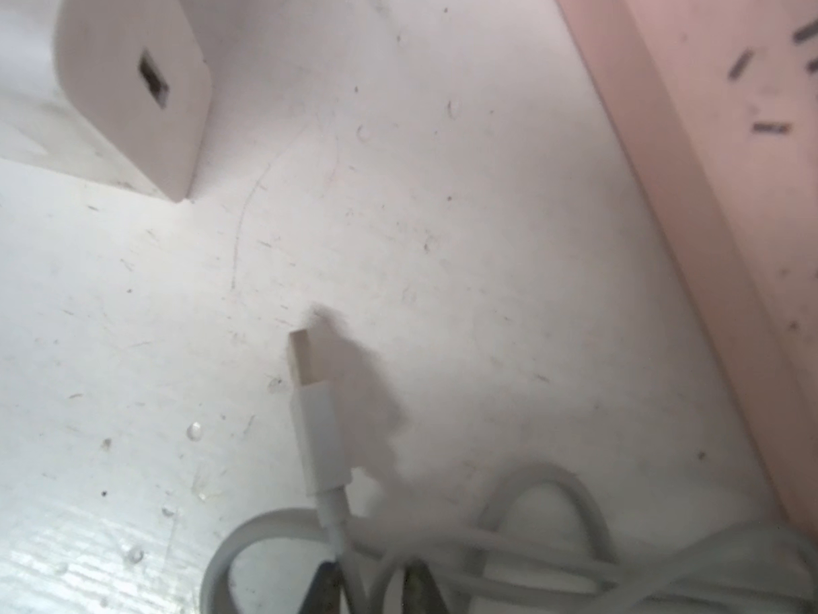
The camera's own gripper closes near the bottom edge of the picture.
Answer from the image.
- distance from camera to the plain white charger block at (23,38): 58 mm
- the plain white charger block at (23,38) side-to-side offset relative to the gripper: Left by 45 mm
